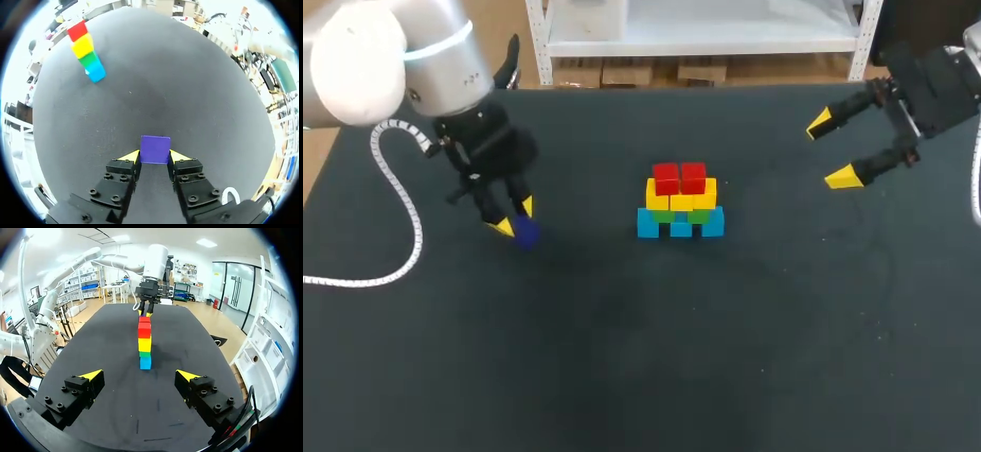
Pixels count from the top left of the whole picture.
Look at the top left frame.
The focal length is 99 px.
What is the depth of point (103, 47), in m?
0.195
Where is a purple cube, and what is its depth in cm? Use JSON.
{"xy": [155, 149], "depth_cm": 9.4}
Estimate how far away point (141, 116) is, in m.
0.146
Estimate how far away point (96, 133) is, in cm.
13.7
